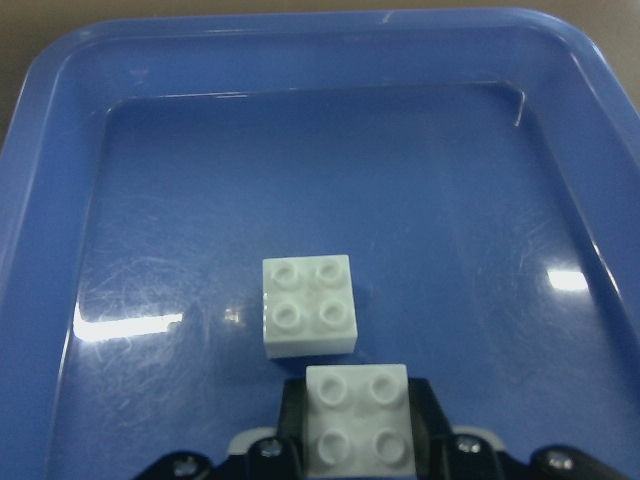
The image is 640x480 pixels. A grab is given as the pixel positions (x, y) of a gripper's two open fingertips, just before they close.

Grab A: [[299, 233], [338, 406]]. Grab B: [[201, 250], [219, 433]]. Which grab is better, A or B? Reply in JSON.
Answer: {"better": "A", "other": "misses"}

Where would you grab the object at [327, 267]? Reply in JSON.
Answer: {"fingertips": [[235, 314], [379, 307]]}

